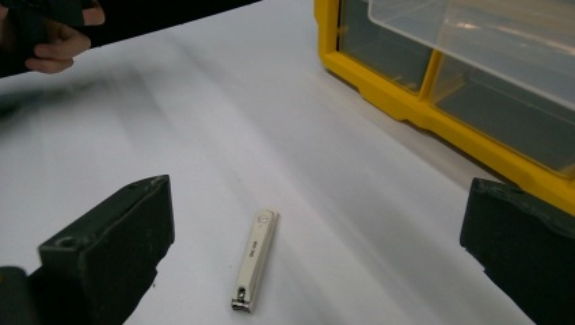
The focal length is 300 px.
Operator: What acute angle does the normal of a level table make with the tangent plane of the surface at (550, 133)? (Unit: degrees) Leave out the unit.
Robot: 4
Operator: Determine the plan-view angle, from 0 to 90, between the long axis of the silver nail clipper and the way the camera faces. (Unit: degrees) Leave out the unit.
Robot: 15
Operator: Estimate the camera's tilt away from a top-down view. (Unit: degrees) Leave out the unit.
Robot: 43
